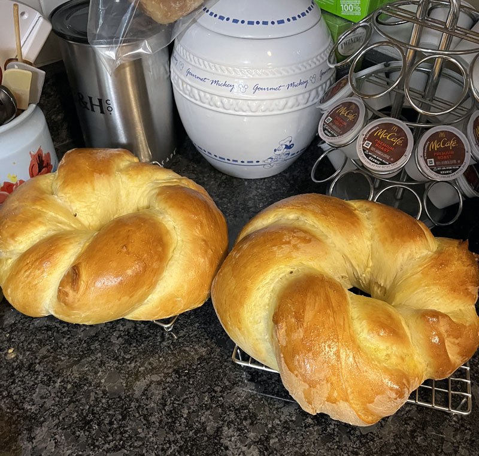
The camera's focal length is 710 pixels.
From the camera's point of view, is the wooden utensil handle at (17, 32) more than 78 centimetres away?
Yes.
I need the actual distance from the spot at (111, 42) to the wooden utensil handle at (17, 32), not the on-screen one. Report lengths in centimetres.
~12.7 centimetres.
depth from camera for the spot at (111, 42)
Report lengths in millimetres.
~1001 millimetres.
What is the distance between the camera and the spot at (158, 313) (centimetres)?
~88.7 centimetres.
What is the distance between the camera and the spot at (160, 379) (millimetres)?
~894 millimetres.
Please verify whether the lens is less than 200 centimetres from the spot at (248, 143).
Yes.
